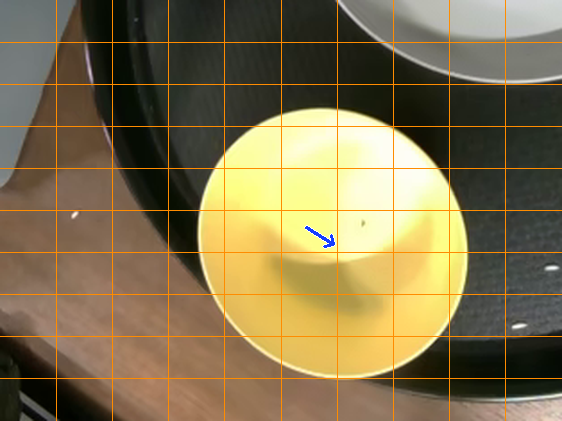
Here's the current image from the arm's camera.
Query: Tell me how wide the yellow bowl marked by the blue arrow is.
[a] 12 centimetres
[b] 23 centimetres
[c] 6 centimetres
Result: [a] 12 centimetres
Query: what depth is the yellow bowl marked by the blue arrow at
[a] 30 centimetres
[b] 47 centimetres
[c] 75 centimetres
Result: [a] 30 centimetres
